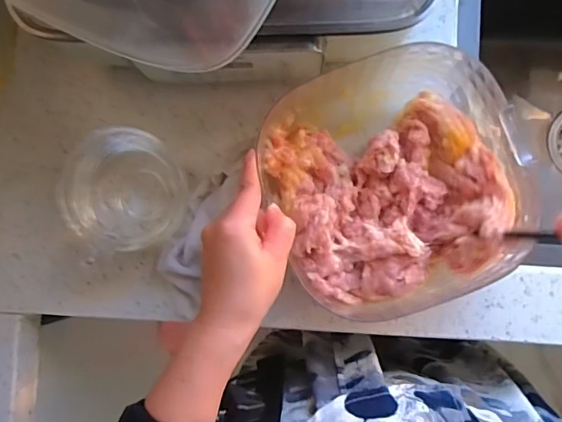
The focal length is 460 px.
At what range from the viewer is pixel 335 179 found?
0.415m

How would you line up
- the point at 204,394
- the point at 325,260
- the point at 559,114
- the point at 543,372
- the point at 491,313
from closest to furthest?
the point at 204,394
the point at 325,260
the point at 491,313
the point at 559,114
the point at 543,372

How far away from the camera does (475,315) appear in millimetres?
439

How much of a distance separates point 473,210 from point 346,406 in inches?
7.41

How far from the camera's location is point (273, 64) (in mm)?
393

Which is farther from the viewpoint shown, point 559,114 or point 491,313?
point 559,114

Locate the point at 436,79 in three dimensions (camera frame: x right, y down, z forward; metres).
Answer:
(0.137, -0.115, 0.406)

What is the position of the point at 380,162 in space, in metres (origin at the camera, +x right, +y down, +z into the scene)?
(0.087, -0.042, 0.402)

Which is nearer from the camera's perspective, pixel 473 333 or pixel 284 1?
pixel 284 1

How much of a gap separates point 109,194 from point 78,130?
92mm

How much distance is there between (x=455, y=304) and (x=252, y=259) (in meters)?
0.227

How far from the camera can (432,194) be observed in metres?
0.401

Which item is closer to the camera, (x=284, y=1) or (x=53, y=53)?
(x=284, y=1)

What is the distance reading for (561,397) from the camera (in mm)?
1044

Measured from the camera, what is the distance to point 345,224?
41.0cm

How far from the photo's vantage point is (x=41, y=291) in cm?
45.6

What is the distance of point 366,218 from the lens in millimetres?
413

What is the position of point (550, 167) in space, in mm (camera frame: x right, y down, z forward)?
(365, -58, 624)

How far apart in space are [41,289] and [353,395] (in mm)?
314

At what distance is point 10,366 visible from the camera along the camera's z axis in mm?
443

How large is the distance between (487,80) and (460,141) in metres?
0.057

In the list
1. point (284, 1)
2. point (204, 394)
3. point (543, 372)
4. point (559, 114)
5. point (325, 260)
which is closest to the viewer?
point (204, 394)

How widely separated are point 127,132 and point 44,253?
0.155 metres
